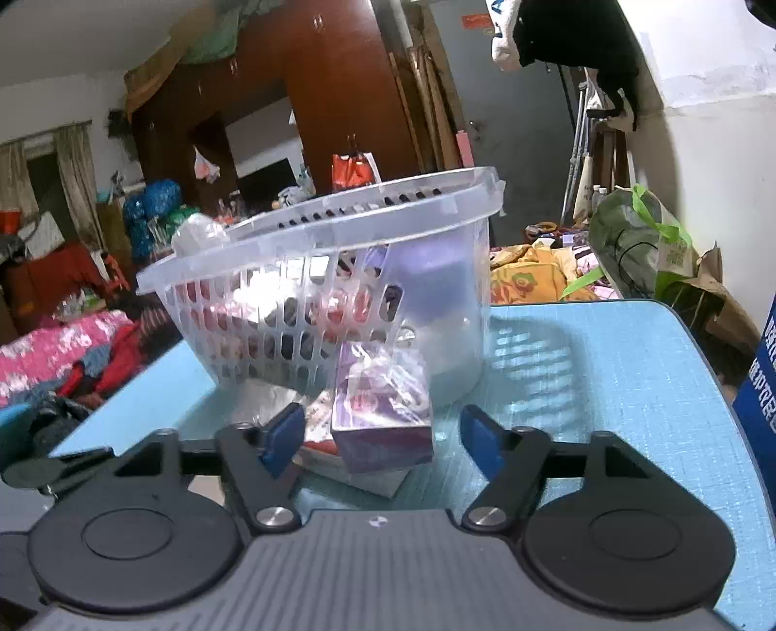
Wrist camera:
If the blue package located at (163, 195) were laid flat and centered on top of the small purple carton located at (383, 417), would it overhang the edges?
(a) no (b) yes
=> (b)
Select true or false: the blue package would be the longer one if set beside the small purple carton located at (383, 417).
(a) true (b) false
=> (a)
If the image were mistakenly rotated a full 360 degrees, which side of centre would the blue package land on, right or left?
(a) right (b) left
=> (b)
